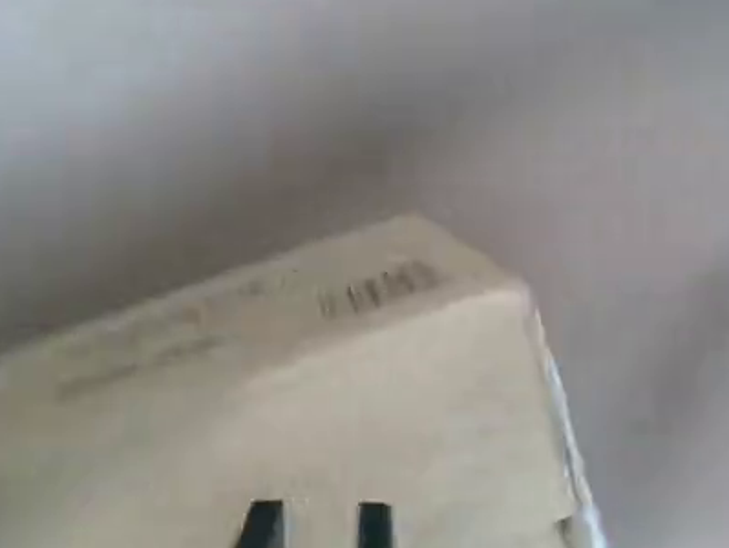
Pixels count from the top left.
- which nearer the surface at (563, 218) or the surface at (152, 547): The surface at (152, 547).
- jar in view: No.
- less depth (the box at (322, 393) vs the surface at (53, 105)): The box at (322, 393).
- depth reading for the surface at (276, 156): 17.7 inches.
